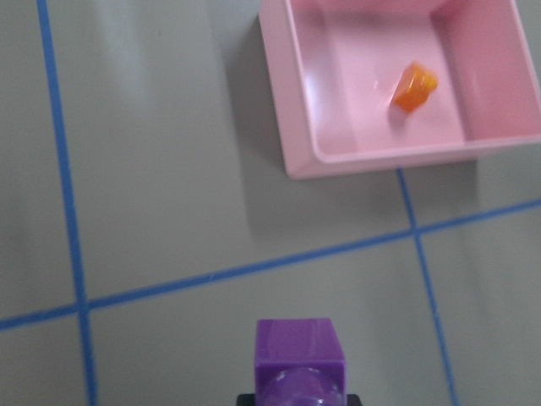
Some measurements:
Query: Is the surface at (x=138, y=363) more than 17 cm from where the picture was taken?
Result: Yep.
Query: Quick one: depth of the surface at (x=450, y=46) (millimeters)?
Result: 593 mm.
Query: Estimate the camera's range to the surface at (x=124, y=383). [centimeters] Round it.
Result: 38 cm.
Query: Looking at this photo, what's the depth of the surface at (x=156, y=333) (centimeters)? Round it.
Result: 40 cm.
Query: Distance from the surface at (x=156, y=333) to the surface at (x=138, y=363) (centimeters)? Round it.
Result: 3 cm.
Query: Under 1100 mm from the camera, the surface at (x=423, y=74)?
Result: Yep.
